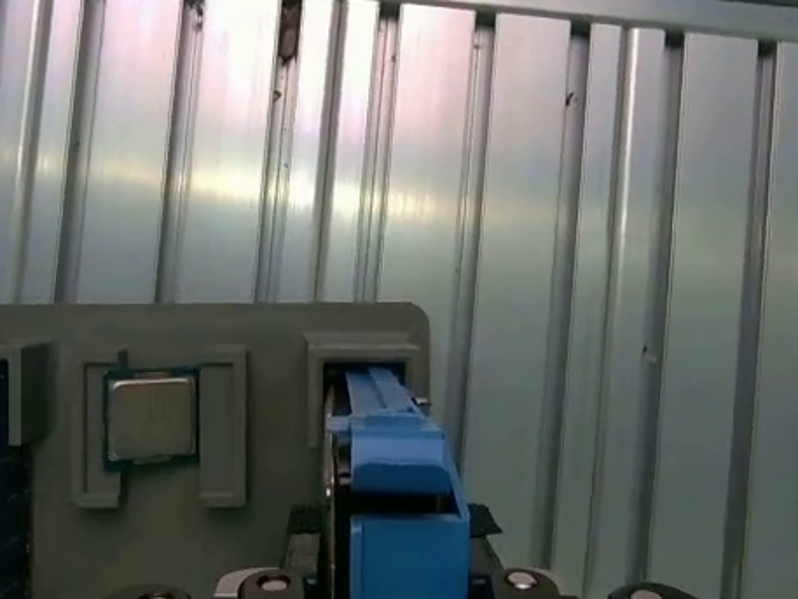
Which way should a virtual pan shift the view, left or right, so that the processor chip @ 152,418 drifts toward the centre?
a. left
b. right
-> a.
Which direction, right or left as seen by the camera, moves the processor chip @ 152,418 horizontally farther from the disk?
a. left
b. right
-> a.
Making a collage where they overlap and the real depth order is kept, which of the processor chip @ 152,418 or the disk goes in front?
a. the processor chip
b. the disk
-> b.
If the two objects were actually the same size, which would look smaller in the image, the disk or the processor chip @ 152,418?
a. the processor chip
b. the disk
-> a.
